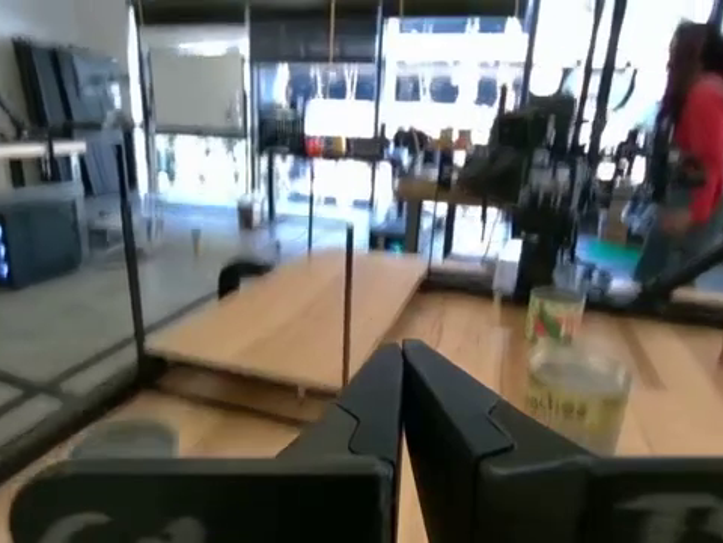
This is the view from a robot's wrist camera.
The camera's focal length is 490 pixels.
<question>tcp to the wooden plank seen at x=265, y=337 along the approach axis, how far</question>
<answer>about 33.4 centimetres</answer>
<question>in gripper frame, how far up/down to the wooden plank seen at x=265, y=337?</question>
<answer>down: 16.4 centimetres</answer>
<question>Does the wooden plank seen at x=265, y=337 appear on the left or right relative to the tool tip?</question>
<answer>left</answer>
